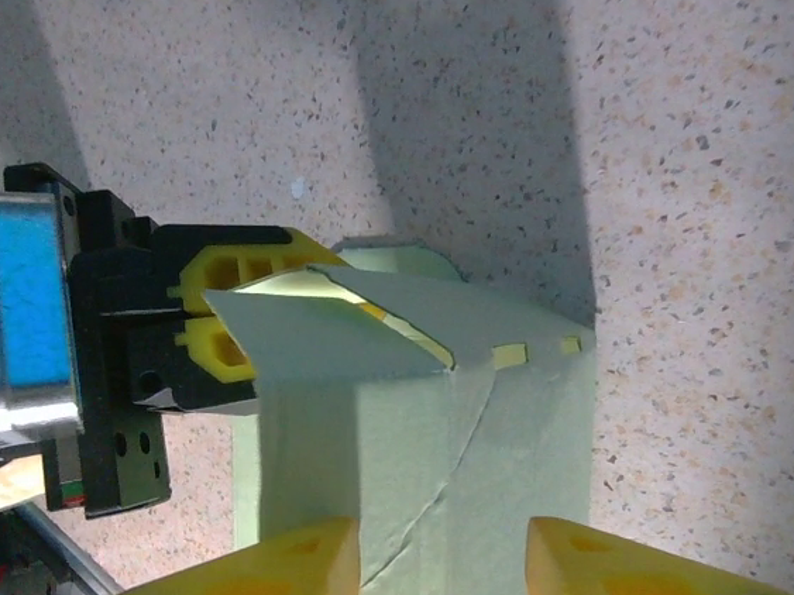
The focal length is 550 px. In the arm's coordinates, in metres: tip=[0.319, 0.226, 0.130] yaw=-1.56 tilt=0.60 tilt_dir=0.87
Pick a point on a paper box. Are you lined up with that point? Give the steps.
Paper box: at (361, 382)
Where the gripper would land if lowered vertically: (591, 414)
Offset right in the picture: about -0.015 m
Offset up in the picture: about 0.027 m
Picture right, in the arm's axes = (cos(yaw), sin(yaw)) = (cos(-1.56), sin(-1.56)) = (0.011, -1.000)
Picture up, in the arm's axes = (-sin(yaw), cos(yaw)) = (1.000, 0.011)
Move = offset right * picture right + offset up * picture up = -0.015 * (0.011, -1.000) + 0.027 * (1.000, 0.011) = (0.027, 0.015) m
Goal = tip + move = (0.319, 0.226) + (0.027, 0.015) = (0.346, 0.241) m
Distance to move = sqrt(0.027^2 + 0.015^2) = 0.031 m
Lined up (within 0.02 m)? 0.031 >= 0.02, so no
